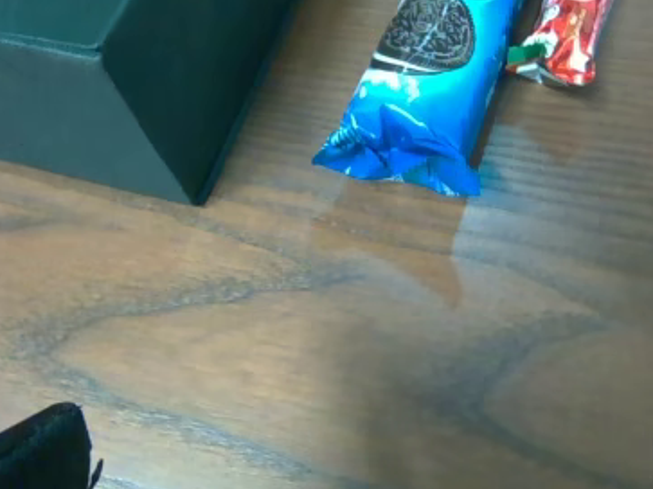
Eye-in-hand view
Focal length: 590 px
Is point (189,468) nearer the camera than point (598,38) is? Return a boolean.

True

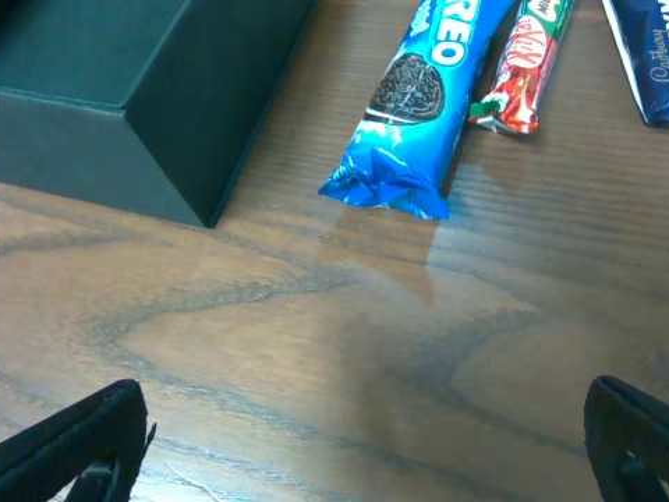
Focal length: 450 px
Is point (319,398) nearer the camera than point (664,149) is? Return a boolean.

True

